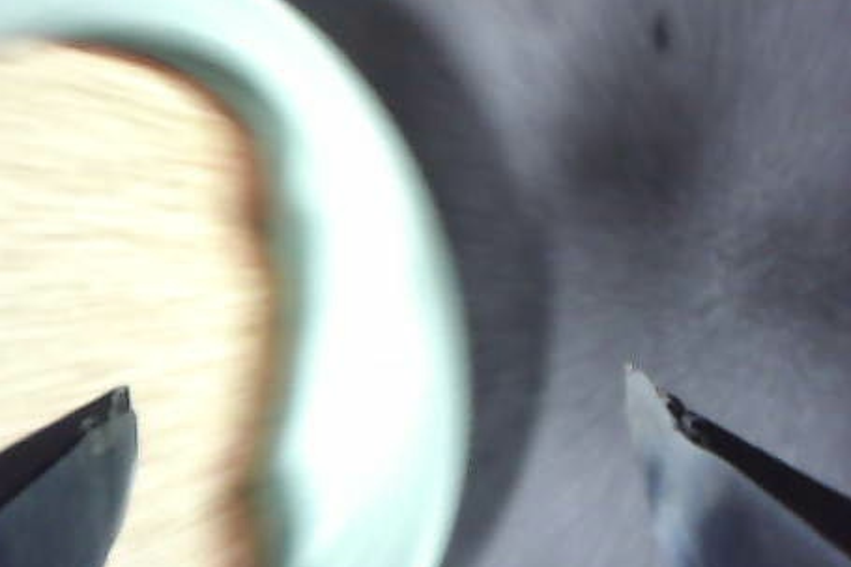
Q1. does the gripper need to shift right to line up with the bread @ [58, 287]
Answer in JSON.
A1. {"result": false}

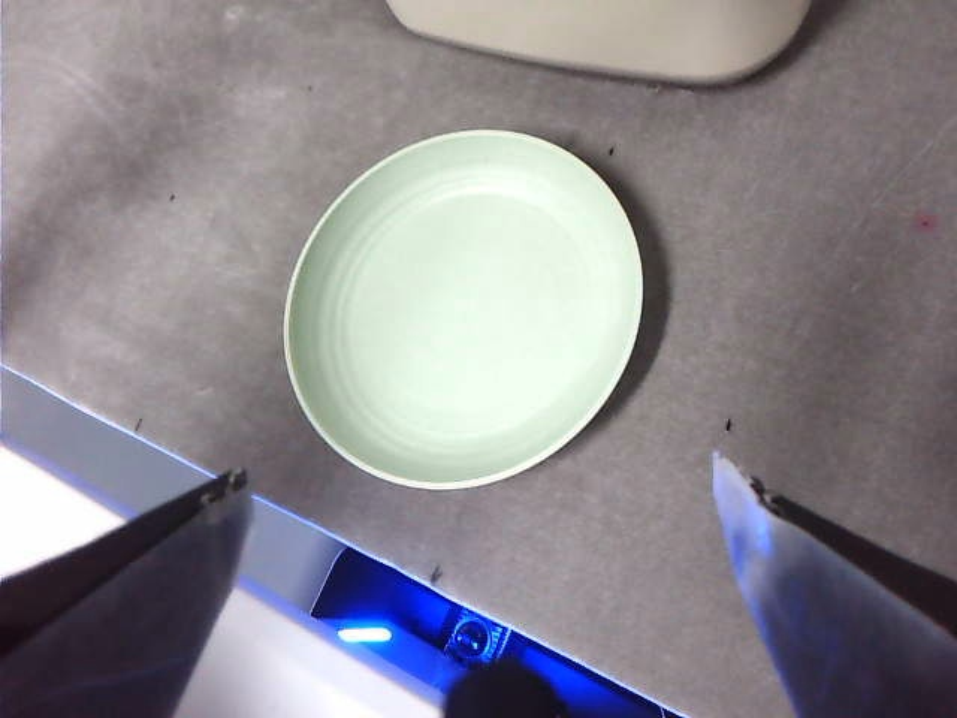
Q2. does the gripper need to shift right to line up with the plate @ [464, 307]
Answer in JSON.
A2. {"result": false}

